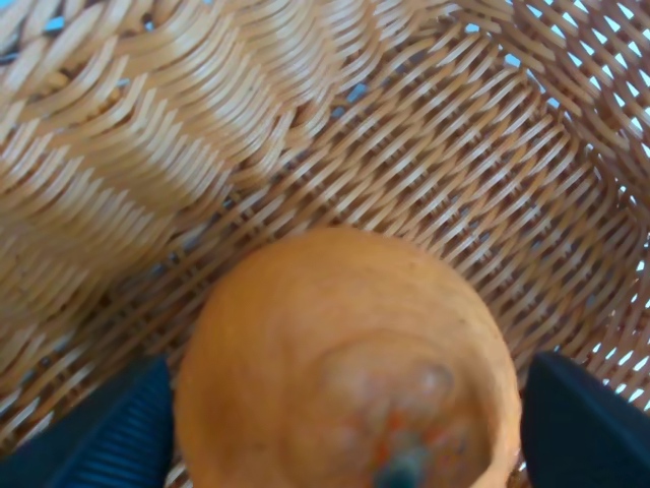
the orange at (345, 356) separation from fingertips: 2.0 centimeters
